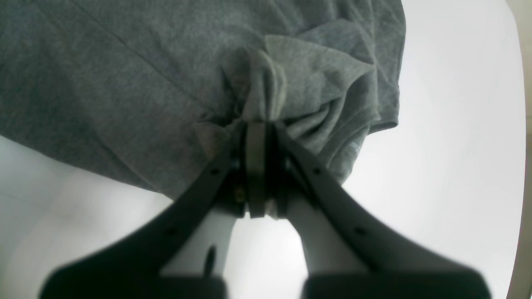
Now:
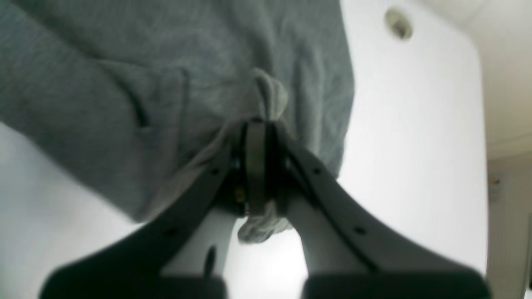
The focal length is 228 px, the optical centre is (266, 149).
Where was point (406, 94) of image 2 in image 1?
[457, 43]
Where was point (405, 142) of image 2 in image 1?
[451, 97]
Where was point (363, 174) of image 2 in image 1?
[404, 129]
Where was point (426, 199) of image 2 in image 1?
[469, 162]
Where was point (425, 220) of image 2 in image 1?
[466, 184]
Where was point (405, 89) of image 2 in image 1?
[456, 36]
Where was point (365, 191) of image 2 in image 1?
[405, 148]
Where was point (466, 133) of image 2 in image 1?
[519, 92]
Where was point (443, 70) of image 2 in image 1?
[499, 18]
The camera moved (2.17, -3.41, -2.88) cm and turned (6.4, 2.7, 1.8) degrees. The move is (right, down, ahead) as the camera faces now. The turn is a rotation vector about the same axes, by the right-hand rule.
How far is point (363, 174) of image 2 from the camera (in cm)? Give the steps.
Match in image 1: (404, 129)
Lens distortion: small
With the camera's turn undone = (404, 129) rotated by (-6.4, -2.7, -1.8) degrees = (389, 151)
Parallax in x = 389 − 363 = 26 px
Pixels from centre = 389 − 266 = 123 px
Depth = (focal length × move right − pixels from centre × move ahead) / parallax = (228 × 2.17 − 123 × (-2.88)) / 26 = (494.76 − (-354.24)) / 26 = 849 / 26 = 32.7 cm
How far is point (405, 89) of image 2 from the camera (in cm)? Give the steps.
Match in image 1: (456, 36)
Lens distortion: small
With the camera's turn undone = (456, 36) rotated by (-6.4, -2.7, -1.8) degrees = (427, 64)
Parallax in y = 64 − 89 = -25 px
Pixels from centre = 64 − 149 = -85 px
Depth = (focal length × move down − pixels from centre × move ahead) / parallax = (228 × (-3.41) − (-85) × (-2.88)) / (-25) = (-777.48 − 244.8) / (-25) = -1022.28 / (-25) = 40.9 cm
